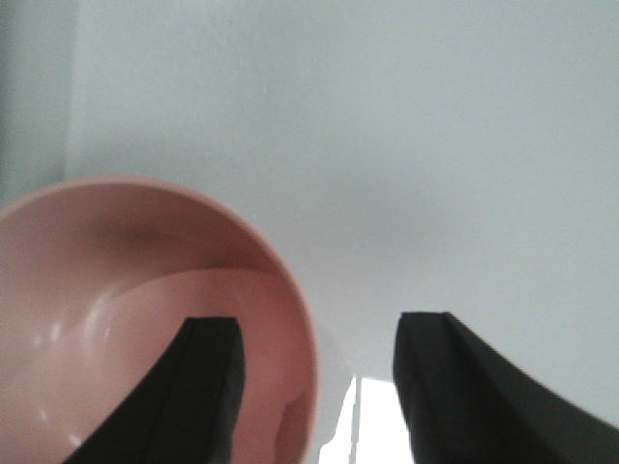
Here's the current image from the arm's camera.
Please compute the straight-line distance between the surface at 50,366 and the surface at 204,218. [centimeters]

8.7 cm

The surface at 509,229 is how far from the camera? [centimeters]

20.6 cm

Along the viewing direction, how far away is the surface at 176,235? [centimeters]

18.4 cm

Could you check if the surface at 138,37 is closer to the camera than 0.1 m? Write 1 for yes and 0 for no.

0

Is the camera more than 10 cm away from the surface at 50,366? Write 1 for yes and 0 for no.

1

